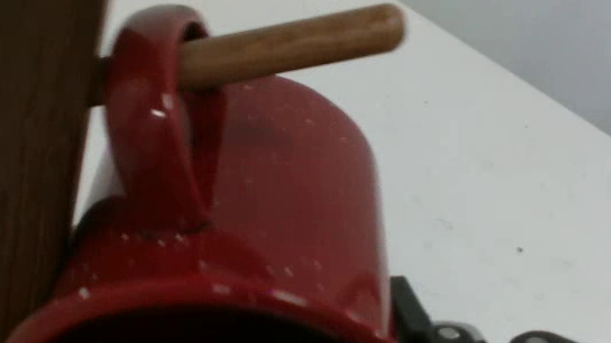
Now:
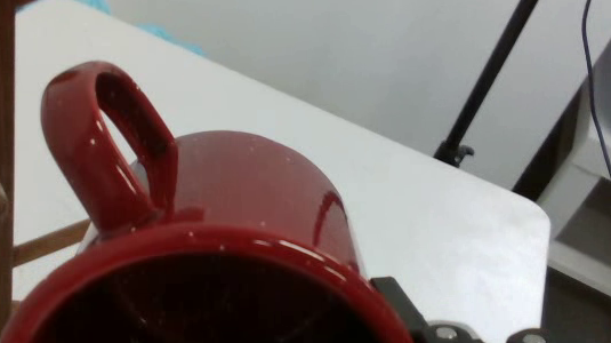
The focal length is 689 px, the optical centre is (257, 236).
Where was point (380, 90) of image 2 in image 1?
[600, 126]
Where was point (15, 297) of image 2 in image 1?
hidden
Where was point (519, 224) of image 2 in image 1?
out of view
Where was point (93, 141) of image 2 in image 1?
moved
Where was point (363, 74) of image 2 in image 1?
[582, 102]
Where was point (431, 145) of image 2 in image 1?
out of view
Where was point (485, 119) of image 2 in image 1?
out of view
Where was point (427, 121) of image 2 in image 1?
out of view
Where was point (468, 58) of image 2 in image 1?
out of view
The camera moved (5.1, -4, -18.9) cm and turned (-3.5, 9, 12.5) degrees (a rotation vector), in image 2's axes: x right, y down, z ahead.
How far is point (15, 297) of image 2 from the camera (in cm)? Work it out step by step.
Match in image 1: hidden, so can't triangulate
Depth ≈ 47.0 cm
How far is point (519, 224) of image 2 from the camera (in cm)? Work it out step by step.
Match in image 1: out of view, so can't triangulate
Depth ≈ 65.8 cm
